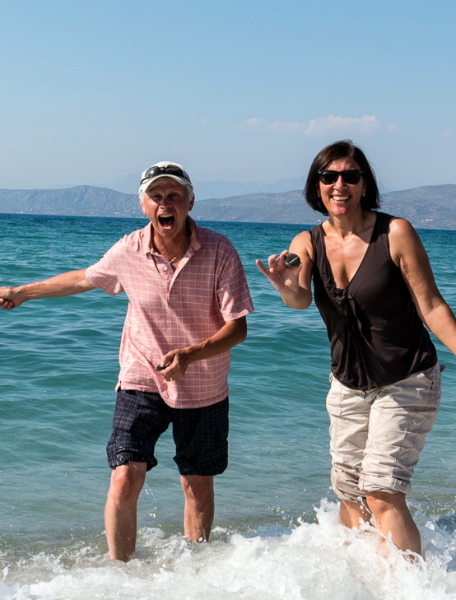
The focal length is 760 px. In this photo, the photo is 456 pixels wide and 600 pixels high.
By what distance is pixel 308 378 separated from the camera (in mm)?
9391

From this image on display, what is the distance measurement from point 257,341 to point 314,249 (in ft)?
25.1

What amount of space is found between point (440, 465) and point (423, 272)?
3.40m

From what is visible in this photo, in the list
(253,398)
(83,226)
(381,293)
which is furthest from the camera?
(83,226)

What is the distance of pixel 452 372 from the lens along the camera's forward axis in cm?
1002

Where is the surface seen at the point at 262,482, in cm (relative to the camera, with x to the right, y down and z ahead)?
(27, 143, 585)

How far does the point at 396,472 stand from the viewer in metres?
3.55

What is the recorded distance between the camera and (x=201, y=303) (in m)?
3.83

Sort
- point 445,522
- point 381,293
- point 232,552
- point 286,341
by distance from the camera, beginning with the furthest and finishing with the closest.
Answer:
point 286,341 → point 445,522 → point 232,552 → point 381,293

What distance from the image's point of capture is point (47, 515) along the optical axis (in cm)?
509

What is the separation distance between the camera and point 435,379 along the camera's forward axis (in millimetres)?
3625

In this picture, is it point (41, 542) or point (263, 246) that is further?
point (263, 246)

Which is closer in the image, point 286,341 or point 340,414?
point 340,414

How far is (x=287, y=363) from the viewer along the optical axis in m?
10.0

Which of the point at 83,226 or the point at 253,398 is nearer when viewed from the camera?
the point at 253,398

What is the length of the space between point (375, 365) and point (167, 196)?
1.31 metres

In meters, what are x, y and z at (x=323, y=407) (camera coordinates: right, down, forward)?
(1.05, 1.18, 8.24)

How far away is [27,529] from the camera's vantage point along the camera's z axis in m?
4.86

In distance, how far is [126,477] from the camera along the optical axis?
3.86 m

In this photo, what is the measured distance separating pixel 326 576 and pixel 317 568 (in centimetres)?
8

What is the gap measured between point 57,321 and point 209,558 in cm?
882

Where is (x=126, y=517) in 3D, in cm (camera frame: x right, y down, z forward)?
(-53, 113, 392)

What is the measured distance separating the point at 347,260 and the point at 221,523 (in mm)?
2317
